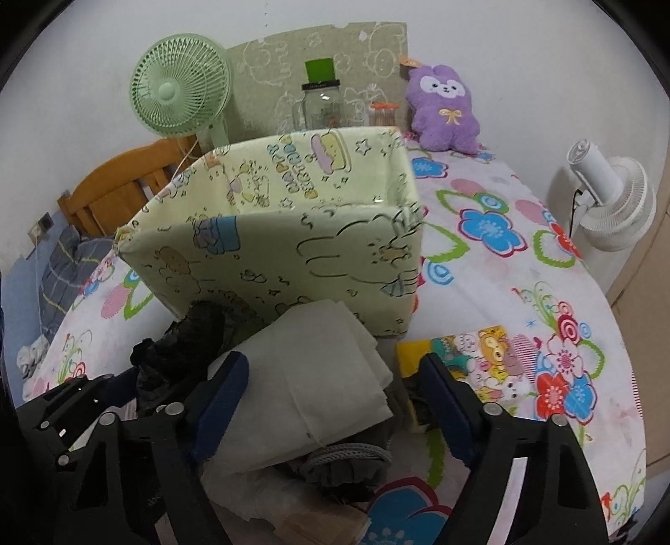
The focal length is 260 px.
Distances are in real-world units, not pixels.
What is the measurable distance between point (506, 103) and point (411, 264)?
0.630m

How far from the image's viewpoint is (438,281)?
0.196 metres

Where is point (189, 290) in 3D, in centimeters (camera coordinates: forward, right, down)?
(15.5, -9.7, 0.2)

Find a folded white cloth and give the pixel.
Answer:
[310,377]

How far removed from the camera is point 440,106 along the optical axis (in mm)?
355

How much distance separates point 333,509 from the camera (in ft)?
0.303

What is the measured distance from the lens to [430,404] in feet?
0.300

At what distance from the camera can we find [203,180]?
217 millimetres

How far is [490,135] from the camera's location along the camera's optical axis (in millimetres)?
464

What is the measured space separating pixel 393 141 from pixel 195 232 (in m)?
0.157

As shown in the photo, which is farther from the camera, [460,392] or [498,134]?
[498,134]

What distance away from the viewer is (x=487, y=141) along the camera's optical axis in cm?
47.9

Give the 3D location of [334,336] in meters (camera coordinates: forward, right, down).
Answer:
(0.112, 0.001, 0.021)

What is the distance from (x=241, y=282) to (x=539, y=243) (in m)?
0.290

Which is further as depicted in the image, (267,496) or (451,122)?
(451,122)

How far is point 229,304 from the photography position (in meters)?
0.160

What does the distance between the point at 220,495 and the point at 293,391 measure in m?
0.083

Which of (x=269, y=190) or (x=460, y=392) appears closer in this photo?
(x=460, y=392)
